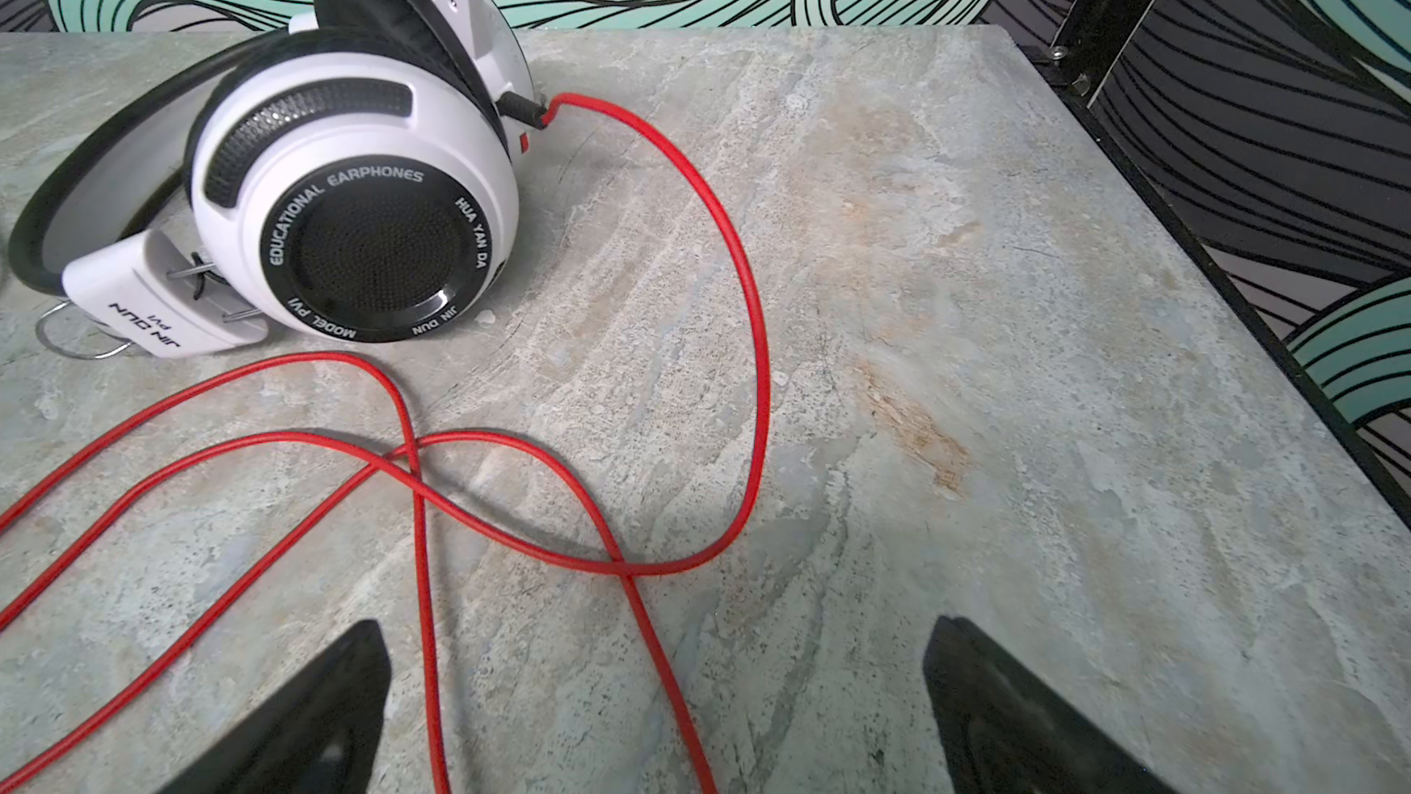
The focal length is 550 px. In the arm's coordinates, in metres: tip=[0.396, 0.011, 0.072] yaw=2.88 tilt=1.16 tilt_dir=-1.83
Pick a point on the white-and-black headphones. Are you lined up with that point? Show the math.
White-and-black headphones: at (341, 140)
Spot straight below the gripper: (649, 710)
Gap right in the picture ≈ -0.087 m
Gap up in the picture ≈ 0.116 m
Picture right, in the arm's axes = (cos(yaw), sin(yaw)) = (cos(2.88), sin(2.88)) = (-0.966, 0.259)
Picture up, in the arm's axes = (-sin(yaw), cos(yaw)) = (-0.259, -0.966)
Move = gap right * picture right + gap up * picture up = -0.087 * (-0.966, 0.259) + 0.116 * (-0.259, -0.966) = (0.054, -0.135) m
Target = tip + move = (0.396, 0.011) + (0.054, -0.135) = (0.450, -0.124) m
Length of the move = sqrt(0.054^2 + (-0.135)^2) = 0.145 m
Lined up (within 0.02 m)? 0.145 >= 0.02, so no
